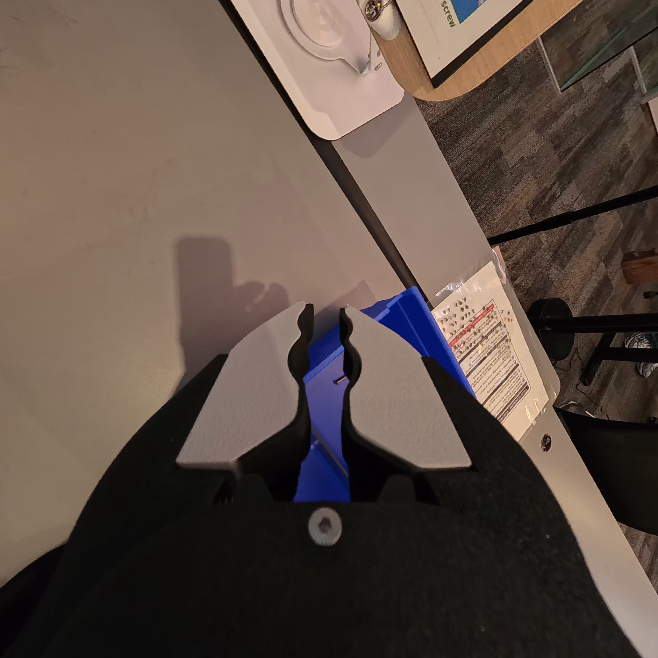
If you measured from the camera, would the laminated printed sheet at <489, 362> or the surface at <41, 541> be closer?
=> surface at <41, 541>
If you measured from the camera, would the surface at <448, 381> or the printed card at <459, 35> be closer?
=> surface at <448, 381>
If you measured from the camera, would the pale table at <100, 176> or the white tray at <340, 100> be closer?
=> pale table
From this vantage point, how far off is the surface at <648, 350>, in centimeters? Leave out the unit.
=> 175.6
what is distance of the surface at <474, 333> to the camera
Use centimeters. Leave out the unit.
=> 42.7
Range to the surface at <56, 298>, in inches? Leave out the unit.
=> 8.8
